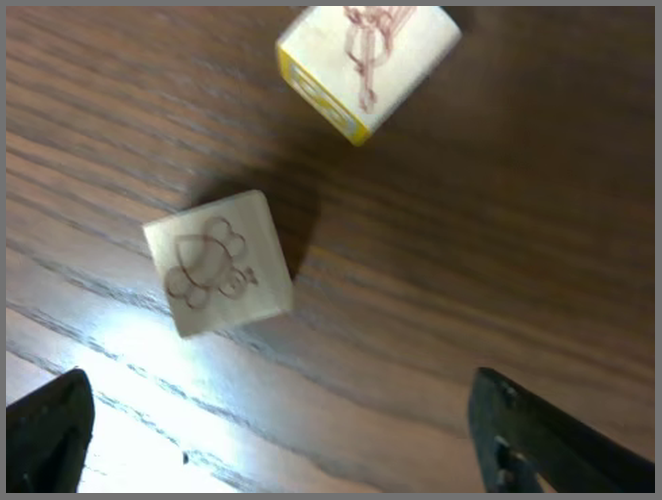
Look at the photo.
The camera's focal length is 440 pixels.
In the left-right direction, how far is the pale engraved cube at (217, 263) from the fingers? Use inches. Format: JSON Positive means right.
{"right_in": -0.5}
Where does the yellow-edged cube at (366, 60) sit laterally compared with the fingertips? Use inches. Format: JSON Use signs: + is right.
{"right_in": 0.8}
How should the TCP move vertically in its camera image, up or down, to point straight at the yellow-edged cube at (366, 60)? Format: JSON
{"estimate": "up"}
